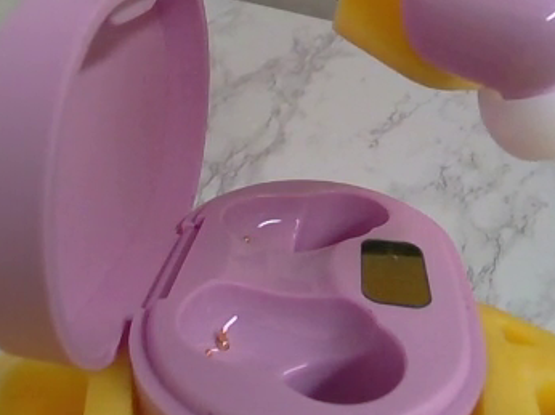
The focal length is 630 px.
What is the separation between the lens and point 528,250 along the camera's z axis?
47.6 cm

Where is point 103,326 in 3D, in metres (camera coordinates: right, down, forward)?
(-0.019, 0.013, 0.071)

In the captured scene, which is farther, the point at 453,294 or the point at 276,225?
the point at 276,225

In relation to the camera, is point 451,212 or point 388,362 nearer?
point 388,362

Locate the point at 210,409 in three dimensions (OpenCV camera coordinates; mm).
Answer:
(-6, 18, 58)

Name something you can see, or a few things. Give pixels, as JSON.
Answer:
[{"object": "pink charging case", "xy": [307, 382]}]

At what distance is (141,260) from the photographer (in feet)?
0.285

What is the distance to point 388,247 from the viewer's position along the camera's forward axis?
0.279 feet

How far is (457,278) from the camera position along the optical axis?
0.262ft

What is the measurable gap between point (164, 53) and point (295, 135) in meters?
0.503

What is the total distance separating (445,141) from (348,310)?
0.527m

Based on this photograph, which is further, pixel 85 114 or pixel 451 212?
pixel 451 212

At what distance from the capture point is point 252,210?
0.099 meters

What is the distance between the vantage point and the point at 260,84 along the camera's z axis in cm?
65.5

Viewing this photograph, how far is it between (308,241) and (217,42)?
65.9 centimetres

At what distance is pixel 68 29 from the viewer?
51 mm

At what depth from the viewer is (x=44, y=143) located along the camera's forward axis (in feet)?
0.159

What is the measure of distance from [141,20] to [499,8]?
0.047 meters
